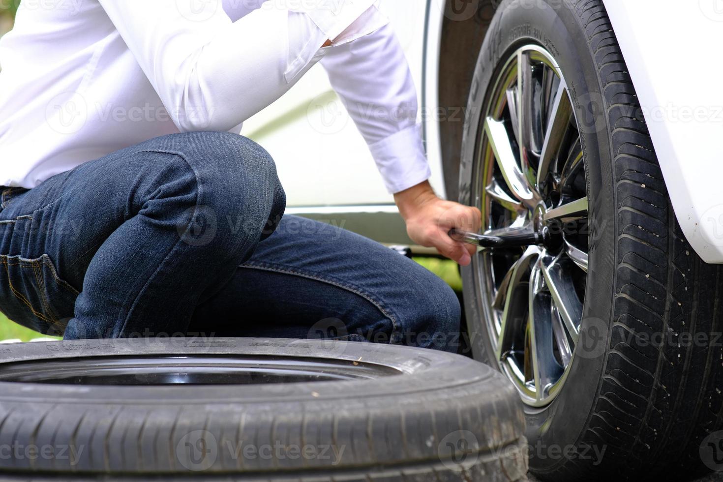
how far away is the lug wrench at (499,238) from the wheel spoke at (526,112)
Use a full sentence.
The estimated distance from the lug wrench at (499,238) to the wheel spoke at (526,112) is 0.16 meters.
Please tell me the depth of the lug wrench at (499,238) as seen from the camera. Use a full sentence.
Measured from the camera, the lug wrench at (499,238) is 1.39 meters away.
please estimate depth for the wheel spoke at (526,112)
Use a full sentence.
The estimated depth of the wheel spoke at (526,112) from the camera is 1.40 meters.
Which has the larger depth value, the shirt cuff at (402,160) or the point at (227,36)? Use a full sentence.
Of the shirt cuff at (402,160) and the point at (227,36), the one with the larger depth is the shirt cuff at (402,160).
